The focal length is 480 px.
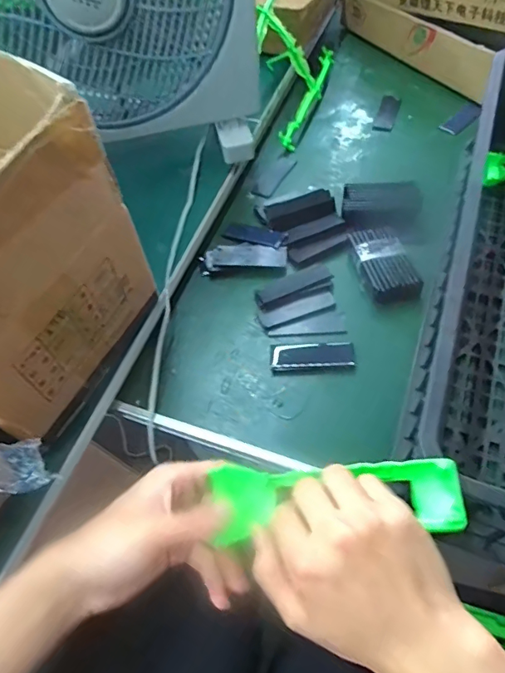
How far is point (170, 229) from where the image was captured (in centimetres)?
62.0

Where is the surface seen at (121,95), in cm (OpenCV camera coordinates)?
(-17.0, -31.4, 61.8)

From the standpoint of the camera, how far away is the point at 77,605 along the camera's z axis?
12.22 inches

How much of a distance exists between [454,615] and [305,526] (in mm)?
87

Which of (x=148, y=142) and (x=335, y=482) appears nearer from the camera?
(x=335, y=482)

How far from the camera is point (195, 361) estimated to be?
0.54m

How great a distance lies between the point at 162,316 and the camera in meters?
0.56

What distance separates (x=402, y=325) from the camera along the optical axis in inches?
21.43

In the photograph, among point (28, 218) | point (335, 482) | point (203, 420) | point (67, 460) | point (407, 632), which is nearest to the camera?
point (407, 632)

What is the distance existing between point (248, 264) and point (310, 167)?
22.6 centimetres

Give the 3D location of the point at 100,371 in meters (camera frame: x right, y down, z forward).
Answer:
(-0.158, 0.037, 0.497)

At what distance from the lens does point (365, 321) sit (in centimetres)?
55.9

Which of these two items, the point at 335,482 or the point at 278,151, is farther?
the point at 278,151

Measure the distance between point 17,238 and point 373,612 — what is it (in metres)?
0.32

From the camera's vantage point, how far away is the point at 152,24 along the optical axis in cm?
55.6

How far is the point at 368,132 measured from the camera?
764mm

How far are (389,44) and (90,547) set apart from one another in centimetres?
94.7

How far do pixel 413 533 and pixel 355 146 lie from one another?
2.087ft

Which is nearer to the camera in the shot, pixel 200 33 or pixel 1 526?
pixel 1 526

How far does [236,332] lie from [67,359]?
0.19 metres

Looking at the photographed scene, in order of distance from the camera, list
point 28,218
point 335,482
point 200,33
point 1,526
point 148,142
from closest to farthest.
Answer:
point 335,482
point 28,218
point 1,526
point 200,33
point 148,142

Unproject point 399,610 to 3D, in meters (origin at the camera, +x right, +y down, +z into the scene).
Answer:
(0.077, 0.143, 0.249)

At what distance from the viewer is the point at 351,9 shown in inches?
36.15
